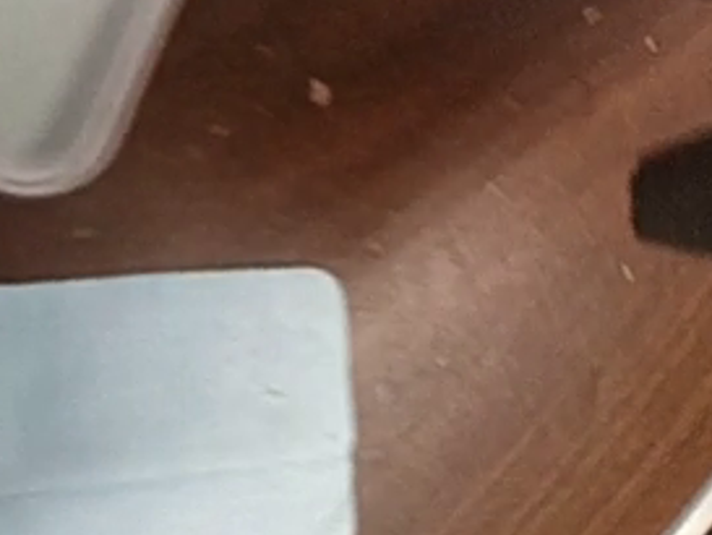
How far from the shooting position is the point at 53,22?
0.487ft

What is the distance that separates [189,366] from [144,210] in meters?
0.031

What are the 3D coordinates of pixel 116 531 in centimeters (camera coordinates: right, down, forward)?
(-4.5, 5.1, 15.8)

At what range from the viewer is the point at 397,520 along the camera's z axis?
0.190m

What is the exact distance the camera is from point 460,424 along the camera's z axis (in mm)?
198

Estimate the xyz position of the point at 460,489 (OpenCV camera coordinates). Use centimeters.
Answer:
(2.5, 5.1, 19.8)

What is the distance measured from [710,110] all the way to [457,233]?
10.3cm

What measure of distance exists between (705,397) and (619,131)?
8.2 cm

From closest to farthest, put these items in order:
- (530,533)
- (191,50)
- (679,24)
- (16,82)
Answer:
(16,82)
(191,50)
(530,533)
(679,24)

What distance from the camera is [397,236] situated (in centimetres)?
18.9

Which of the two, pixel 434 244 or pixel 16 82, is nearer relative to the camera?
pixel 16 82

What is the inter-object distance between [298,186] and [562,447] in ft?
0.313

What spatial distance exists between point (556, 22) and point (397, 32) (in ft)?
0.162

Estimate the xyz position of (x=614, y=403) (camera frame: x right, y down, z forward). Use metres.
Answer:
(0.068, 0.035, 0.223)

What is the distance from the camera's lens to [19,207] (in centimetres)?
14.9

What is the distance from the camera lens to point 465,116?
0.199 metres

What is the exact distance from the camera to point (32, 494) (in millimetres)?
150

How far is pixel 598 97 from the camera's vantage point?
0.221 m

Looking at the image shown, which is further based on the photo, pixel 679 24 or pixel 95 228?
pixel 679 24

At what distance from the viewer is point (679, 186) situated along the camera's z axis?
4.48 inches

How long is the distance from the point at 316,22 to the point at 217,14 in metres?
0.022

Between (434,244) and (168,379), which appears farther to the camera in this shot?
(434,244)

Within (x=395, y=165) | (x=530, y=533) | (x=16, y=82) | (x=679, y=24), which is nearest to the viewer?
(x=16, y=82)
